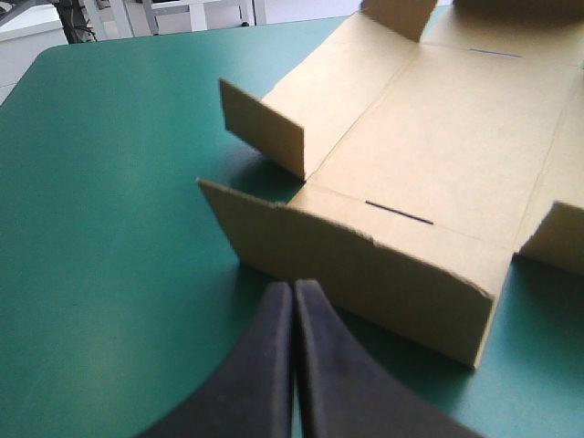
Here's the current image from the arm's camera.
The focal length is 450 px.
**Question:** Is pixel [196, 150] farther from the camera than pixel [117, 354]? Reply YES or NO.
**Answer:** YES

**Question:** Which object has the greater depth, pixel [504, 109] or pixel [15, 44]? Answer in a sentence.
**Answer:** Ranking pixel [504, 109] and pixel [15, 44] by depth, the farther comes out as pixel [15, 44].

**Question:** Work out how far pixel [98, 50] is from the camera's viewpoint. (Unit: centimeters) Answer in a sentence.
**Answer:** The distance between the lens and pixel [98, 50] is 68.0cm.

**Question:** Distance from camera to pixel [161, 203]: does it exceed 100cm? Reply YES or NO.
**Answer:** NO

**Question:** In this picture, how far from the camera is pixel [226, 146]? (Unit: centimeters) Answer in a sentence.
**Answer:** Looking through the camera, pixel [226, 146] is about 47.5cm away.

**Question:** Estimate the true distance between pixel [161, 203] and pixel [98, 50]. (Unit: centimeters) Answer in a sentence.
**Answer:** Pixel [98, 50] lies at a distance from pixel [161, 203] of about 38.9cm.

